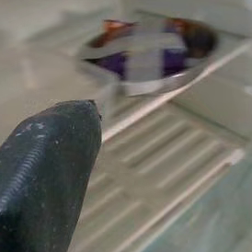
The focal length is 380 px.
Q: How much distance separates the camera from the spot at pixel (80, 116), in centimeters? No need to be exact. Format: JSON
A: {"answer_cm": 9}
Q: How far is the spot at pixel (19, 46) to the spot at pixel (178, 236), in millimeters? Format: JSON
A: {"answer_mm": 336}
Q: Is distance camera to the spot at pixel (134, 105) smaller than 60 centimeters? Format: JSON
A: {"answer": true}
